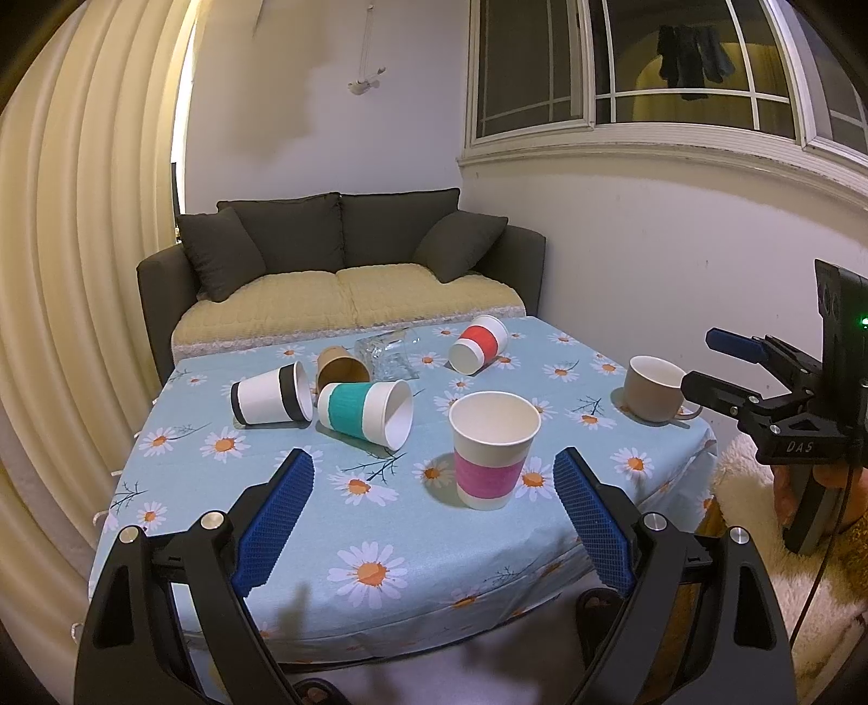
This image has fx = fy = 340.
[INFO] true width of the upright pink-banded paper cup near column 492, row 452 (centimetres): 6.2
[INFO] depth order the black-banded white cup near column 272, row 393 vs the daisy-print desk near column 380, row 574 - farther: black-banded white cup
